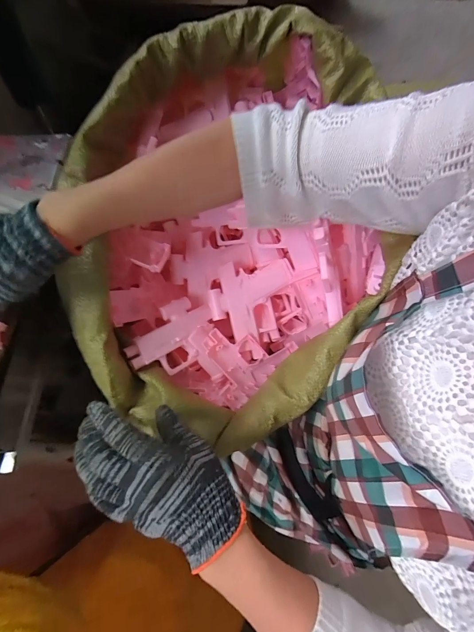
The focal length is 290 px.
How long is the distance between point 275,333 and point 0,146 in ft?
1.531

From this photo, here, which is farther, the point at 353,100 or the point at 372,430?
the point at 353,100

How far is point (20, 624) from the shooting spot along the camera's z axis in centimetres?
32.4

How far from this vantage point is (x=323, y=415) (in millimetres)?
399

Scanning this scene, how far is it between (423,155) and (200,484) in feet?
0.983

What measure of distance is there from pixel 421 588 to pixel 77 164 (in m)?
0.487

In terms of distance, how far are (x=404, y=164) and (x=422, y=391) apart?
0.173m

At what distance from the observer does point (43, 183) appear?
1.246 feet

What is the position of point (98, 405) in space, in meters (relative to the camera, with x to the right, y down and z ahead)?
(-0.118, 0.077, 0.251)

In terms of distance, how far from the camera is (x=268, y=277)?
43.0cm

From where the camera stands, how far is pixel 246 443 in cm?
35.4

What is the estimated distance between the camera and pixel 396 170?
0.722ft

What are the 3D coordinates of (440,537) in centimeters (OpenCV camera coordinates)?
(14.0, 15.2, 20.3)

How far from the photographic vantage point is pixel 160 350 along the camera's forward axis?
37.9 centimetres

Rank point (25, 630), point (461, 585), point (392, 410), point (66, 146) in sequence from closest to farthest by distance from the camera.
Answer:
point (461, 585), point (392, 410), point (25, 630), point (66, 146)

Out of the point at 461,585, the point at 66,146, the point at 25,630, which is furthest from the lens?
the point at 66,146

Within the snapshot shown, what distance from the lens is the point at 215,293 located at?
0.433 meters

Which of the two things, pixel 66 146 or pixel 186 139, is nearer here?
pixel 186 139

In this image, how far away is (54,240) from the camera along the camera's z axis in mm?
240

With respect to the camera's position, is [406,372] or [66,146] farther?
[66,146]

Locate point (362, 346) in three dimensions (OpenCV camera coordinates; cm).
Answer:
(11.7, 2.8, 27.5)

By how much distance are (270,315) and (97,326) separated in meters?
0.235

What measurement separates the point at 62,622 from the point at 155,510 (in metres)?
0.281
